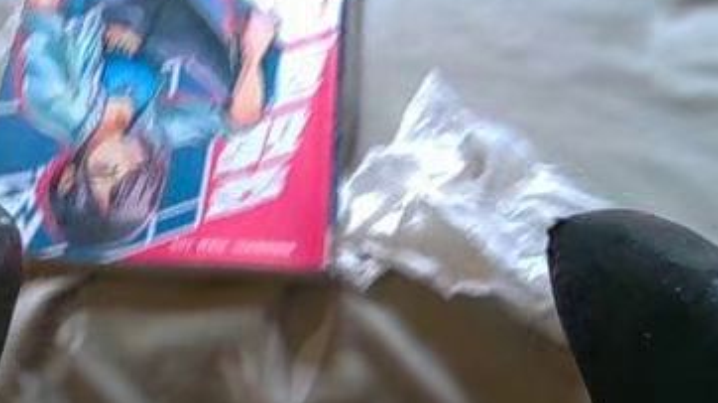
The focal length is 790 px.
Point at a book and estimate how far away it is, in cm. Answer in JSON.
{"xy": [165, 118], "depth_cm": 34.4}
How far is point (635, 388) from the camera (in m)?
0.081
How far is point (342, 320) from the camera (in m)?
0.321
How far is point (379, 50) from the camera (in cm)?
36.8
